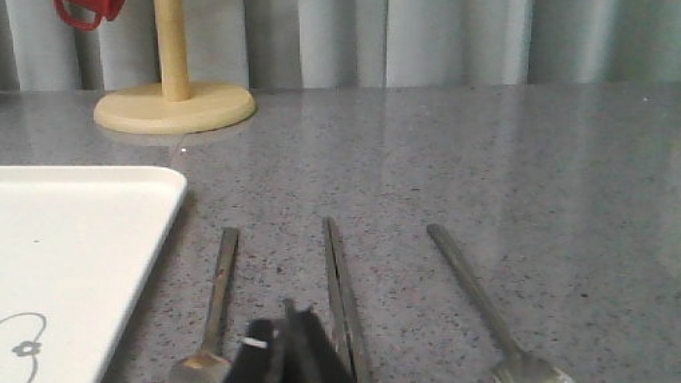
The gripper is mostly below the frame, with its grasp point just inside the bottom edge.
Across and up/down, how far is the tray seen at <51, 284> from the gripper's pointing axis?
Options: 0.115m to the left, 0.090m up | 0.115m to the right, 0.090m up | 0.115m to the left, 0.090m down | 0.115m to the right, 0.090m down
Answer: 0.115m to the left, 0.090m down
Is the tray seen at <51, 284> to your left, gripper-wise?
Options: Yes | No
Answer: Yes
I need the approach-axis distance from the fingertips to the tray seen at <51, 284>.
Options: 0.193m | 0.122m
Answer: 0.193m
